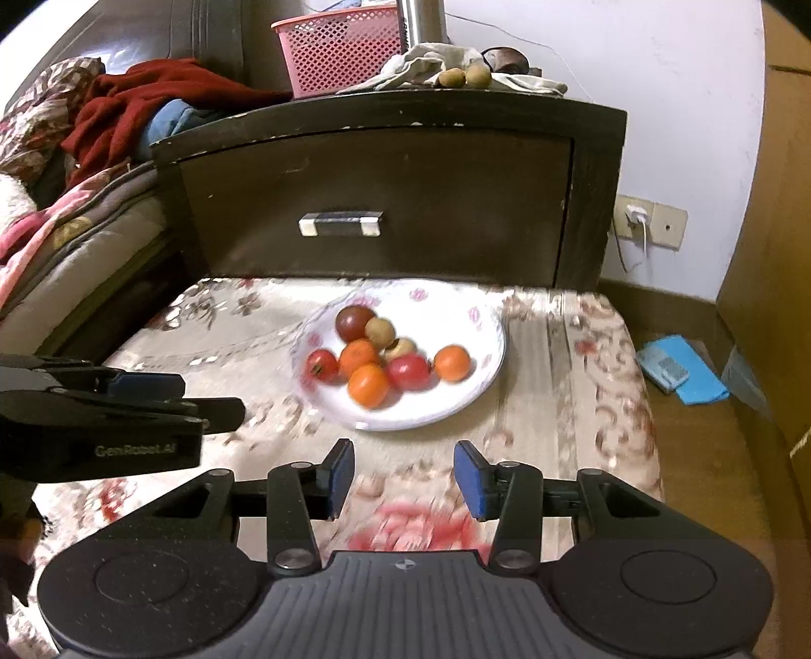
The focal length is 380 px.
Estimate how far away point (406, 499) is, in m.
0.238
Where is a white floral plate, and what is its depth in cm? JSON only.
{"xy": [437, 314], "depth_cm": 35.4}
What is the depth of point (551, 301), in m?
0.360
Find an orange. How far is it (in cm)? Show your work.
Position in the image: (367, 388)
Edges: (357, 402), (380, 367)
Apparent size = √((380 − 357)² + (402 − 367)²) = 42 px
Actual size ≈ 3.1 cm
Distance = focal length × actual size ÷ apparent size = 380 × 3.1 ÷ 42 = 28.0 cm
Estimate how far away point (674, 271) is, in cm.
65.4
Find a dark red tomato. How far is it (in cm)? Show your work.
Position in the image: (409, 371)
Edges: (386, 372), (430, 372)
Apparent size = 430 − 386 = 44 px
Actual size ≈ 3.3 cm
Distance = focal length × actual size ÷ apparent size = 380 × 3.3 ÷ 44 = 28.5 cm
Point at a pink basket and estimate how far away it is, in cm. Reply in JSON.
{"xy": [333, 51], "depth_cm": 40.4}
